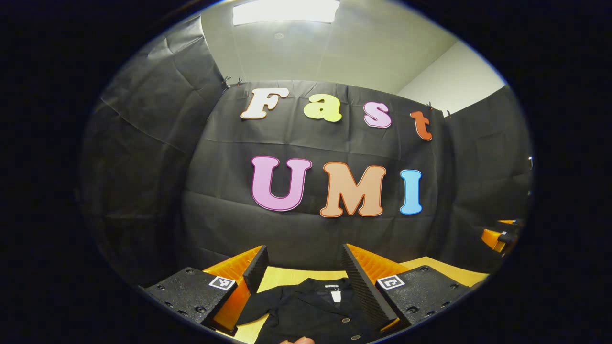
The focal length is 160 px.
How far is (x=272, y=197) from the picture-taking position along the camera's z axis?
0.71 meters

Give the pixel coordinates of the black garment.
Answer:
(311,310)

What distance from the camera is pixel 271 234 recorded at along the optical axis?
25.78 inches

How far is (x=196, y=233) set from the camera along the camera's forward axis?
631 mm

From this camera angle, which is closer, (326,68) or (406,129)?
(406,129)

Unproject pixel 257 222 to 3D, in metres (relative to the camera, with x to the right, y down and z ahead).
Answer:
(-0.233, 0.268, 0.666)

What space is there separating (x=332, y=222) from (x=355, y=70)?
228.5 cm

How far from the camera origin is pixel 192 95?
0.56m

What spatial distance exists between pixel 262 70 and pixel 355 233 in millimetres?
2542

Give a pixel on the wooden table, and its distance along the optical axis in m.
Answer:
[287, 276], 0.515 m

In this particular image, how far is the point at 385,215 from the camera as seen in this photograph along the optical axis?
0.67 meters

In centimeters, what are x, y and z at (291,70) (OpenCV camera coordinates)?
(-21.7, -174.6, 175.2)

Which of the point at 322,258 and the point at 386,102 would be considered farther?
the point at 386,102

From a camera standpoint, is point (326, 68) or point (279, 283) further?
point (326, 68)

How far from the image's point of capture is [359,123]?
80.0cm

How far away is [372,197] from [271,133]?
2.166 ft

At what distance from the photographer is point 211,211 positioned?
0.67 metres

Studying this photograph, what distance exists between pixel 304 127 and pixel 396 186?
62.2 cm

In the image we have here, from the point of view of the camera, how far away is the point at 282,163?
0.75m
